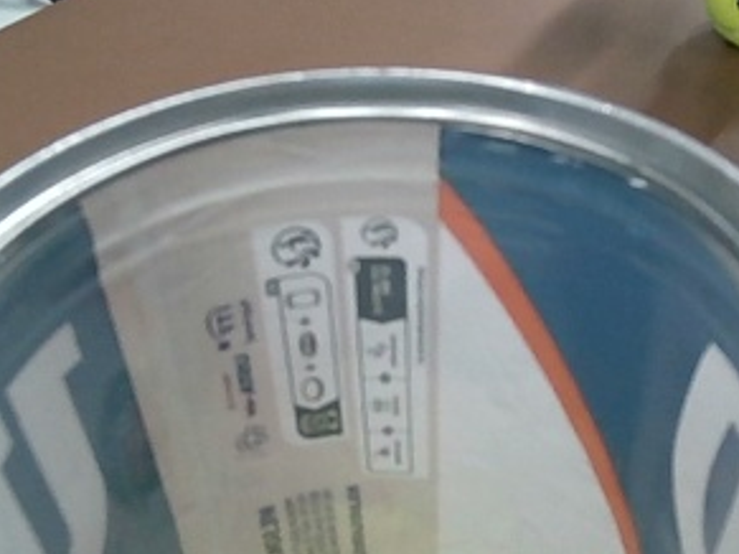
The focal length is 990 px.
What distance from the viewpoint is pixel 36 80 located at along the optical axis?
1.685 feet

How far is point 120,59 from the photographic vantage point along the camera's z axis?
52.9 centimetres

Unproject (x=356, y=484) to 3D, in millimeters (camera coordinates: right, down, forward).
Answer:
(-2, 34, 162)

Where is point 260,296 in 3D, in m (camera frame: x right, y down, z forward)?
(-0.016, 0.003, 0.149)

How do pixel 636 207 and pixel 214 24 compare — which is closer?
pixel 636 207

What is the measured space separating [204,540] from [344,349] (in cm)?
3.9

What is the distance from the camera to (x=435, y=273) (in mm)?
148

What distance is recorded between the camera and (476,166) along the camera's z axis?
0.466ft

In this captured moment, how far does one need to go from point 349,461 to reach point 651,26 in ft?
1.544

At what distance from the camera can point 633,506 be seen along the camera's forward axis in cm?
14.3

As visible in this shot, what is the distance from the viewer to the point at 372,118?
143 millimetres

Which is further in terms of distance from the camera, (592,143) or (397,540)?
(397,540)

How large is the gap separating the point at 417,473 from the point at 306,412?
0.021 meters

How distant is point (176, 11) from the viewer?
569 mm

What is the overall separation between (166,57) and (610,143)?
1.415 feet

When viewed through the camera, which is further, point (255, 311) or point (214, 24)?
point (214, 24)

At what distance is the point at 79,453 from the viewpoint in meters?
0.138
